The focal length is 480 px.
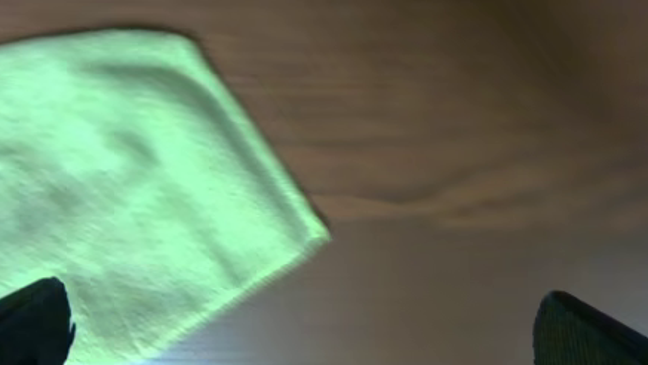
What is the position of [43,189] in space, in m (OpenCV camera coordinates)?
(-0.162, 0.004, 0.269)

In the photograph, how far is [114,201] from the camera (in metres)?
0.276

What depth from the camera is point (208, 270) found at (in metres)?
0.285

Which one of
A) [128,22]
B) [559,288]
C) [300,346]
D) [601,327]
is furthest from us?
[559,288]

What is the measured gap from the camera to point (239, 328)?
0.947ft

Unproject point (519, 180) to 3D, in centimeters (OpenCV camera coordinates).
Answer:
(12.2, -0.2, 30.8)

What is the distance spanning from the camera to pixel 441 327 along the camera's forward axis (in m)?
0.305

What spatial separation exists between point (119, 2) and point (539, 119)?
0.267 meters

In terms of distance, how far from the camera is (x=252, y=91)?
0.283 metres

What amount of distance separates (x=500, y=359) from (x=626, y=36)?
8.75 inches

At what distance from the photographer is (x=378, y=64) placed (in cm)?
29.3

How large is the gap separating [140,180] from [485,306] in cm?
22.4

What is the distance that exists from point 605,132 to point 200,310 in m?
0.277

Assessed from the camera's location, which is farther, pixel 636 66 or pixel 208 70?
pixel 636 66

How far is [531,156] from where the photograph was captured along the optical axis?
0.309 meters

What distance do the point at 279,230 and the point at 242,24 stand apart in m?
0.125

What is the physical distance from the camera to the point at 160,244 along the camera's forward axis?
281 millimetres

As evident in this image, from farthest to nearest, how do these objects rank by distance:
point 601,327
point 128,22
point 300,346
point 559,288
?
point 559,288
point 300,346
point 128,22
point 601,327

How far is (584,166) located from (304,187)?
0.180 meters

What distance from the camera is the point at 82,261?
0.902 ft

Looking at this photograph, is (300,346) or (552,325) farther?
(300,346)

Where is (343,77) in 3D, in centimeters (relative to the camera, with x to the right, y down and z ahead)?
(1.1, -6.4, 29.0)

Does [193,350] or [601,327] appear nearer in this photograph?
[601,327]
